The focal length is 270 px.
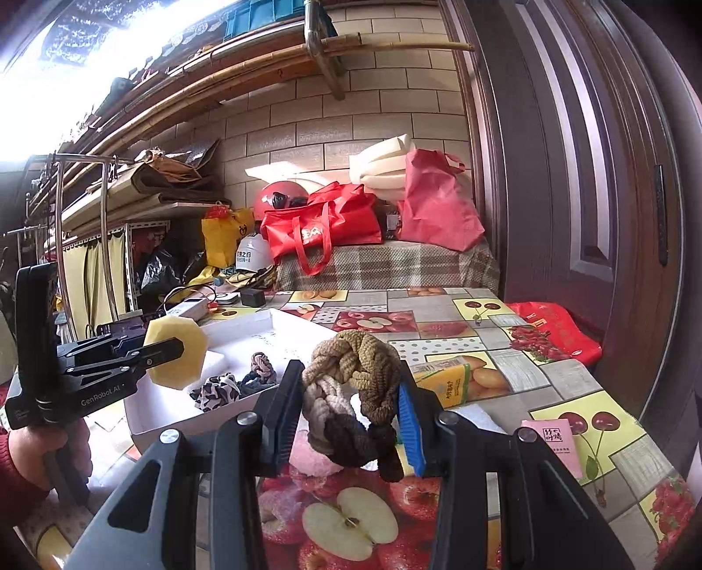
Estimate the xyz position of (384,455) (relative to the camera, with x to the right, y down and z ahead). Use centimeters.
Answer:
(1.5, 6.5, 9.7)

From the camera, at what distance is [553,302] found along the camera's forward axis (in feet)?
2.30

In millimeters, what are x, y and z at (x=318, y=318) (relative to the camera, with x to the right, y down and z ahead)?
(-64, 45, 581)

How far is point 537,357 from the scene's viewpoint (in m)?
0.33

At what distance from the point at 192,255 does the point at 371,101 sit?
1091mm

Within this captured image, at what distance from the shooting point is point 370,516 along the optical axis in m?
0.15

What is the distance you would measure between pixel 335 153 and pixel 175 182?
733 mm

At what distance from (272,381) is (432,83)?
137.8cm

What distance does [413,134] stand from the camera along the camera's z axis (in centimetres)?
103.4

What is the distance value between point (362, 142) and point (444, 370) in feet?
3.72

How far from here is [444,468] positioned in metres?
0.06

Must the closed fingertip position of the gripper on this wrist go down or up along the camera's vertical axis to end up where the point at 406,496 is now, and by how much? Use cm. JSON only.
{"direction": "down", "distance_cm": 11.7}

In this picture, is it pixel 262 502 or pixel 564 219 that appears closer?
pixel 262 502

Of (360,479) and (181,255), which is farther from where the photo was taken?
(181,255)

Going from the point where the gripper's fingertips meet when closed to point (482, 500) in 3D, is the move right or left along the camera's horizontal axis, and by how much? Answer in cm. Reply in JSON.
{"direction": "right", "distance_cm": 2.9}

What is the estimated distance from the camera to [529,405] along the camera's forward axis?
24.0 centimetres

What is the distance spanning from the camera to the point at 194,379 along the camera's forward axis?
21.2cm

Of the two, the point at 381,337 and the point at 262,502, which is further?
the point at 381,337

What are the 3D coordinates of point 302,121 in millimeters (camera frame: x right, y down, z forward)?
(-219, -849, 1095)

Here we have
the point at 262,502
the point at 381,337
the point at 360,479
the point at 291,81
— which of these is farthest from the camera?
the point at 291,81

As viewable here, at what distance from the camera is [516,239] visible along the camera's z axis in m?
0.72

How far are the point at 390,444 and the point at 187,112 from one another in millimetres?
1715

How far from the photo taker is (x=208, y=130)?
1166mm

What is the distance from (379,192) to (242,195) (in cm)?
73.2

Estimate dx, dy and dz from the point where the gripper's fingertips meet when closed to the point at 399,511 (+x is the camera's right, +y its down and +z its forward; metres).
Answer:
(0.037, 0.121, 0.022)

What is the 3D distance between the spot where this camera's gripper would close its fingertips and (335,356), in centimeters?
2.3

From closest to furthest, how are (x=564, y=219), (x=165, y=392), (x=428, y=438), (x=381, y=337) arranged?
1. (x=428, y=438)
2. (x=165, y=392)
3. (x=381, y=337)
4. (x=564, y=219)
